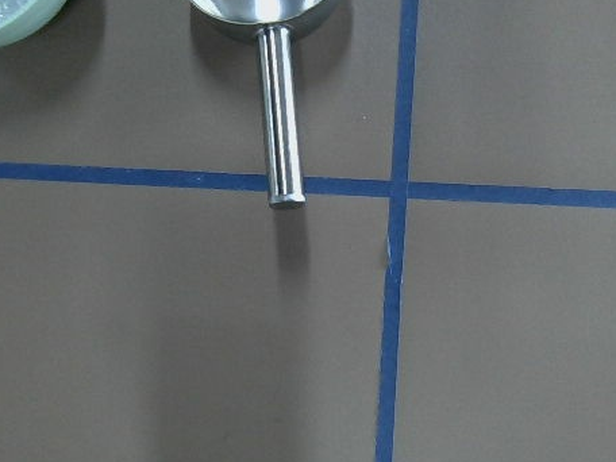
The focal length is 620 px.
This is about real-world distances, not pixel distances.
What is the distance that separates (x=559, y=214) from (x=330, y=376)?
16.2cm

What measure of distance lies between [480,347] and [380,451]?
8.3 centimetres

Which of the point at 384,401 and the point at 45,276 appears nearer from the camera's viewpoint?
the point at 384,401

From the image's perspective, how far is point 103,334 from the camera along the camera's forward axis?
1.225ft

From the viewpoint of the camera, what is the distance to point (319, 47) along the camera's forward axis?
1.225 ft

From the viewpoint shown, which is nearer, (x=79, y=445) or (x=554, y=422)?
(x=554, y=422)

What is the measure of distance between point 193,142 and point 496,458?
254 millimetres

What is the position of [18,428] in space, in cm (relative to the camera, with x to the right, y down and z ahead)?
(-17.2, 11.8, 37.4)

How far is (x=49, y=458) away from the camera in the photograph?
371 millimetres

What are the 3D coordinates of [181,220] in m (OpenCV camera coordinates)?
(-0.075, -0.006, 0.374)

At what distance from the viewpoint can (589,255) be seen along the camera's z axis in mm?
351

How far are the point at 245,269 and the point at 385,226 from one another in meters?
0.086

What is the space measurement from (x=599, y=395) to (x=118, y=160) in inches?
12.26

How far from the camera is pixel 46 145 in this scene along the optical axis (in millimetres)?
385

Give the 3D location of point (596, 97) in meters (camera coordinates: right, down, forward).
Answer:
(0.167, -0.077, 0.357)

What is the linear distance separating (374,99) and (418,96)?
2.5 centimetres

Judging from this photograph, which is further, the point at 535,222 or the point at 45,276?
the point at 45,276

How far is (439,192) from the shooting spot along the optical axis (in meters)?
0.361

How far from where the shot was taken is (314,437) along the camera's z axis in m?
0.358

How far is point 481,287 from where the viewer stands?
0.356 m

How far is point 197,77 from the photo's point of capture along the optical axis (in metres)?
0.379
